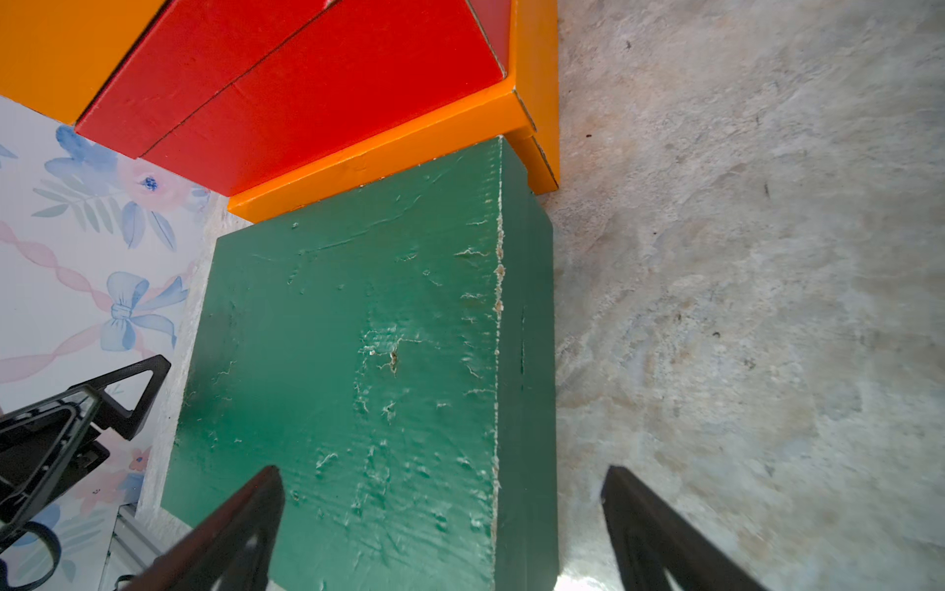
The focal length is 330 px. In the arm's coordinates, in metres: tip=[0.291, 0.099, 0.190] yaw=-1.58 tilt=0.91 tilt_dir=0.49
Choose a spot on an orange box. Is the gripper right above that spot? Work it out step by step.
Orange box: at (513, 109)
Where the gripper would land: (580, 439)
Offset right in the image ≈ -0.001 m
Offset up in the image ≈ 0.183 m
Image right, in the arm's axes = (cos(yaw), sin(yaw)) = (cos(-1.58), sin(-1.58)) = (-0.009, -1.000)
Image up, in the arm's axes = (-sin(yaw), cos(yaw)) = (1.000, -0.009)
Move = offset right × image right + offset up × image up = -0.001 × (-0.009, -1.000) + 0.183 × (1.000, -0.009) = (0.183, -0.001) m
Target = tip + move = (0.291, 0.099) + (0.183, -0.001) = (0.474, 0.098) m
Length of the move = √(0.183² + (-0.001)²) = 0.183 m
Lined up (within 0.02 m)? 0.183 ≥ 0.02, so no
